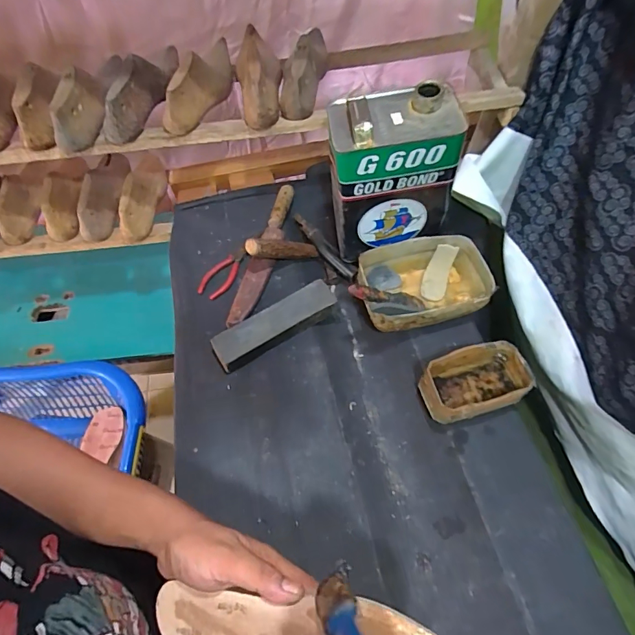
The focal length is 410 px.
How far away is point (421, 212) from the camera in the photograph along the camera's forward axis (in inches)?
24.50

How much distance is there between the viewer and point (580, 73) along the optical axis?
0.62 meters

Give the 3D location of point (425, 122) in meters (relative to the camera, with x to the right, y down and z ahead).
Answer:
(0.134, -0.245, 0.517)

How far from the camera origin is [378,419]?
0.61 meters

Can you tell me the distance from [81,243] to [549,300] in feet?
2.81

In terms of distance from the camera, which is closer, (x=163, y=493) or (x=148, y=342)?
(x=163, y=493)

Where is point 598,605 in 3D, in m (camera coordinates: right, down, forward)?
(0.297, 0.305, 0.469)

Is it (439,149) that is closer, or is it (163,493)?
(163,493)

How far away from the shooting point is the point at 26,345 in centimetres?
92.1

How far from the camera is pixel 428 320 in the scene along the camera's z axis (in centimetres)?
59.5

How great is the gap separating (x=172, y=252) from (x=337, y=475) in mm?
468

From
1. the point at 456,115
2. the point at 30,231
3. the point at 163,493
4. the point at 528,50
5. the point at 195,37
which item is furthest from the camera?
the point at 195,37

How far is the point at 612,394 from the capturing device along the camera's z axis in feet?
1.95

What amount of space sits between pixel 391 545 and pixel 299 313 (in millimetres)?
321

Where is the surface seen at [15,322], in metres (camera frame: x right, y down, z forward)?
(-0.721, 0.012, 0.953)

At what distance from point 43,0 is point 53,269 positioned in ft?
1.91

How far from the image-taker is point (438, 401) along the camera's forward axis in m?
0.53

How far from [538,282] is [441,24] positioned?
0.66 meters

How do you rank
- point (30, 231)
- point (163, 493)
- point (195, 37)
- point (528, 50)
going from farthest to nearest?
point (195, 37) > point (30, 231) > point (528, 50) > point (163, 493)

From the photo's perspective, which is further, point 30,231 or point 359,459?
point 30,231

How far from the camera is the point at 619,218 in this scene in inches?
22.76

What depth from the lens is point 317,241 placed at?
0.74 metres

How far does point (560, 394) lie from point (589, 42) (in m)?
0.52
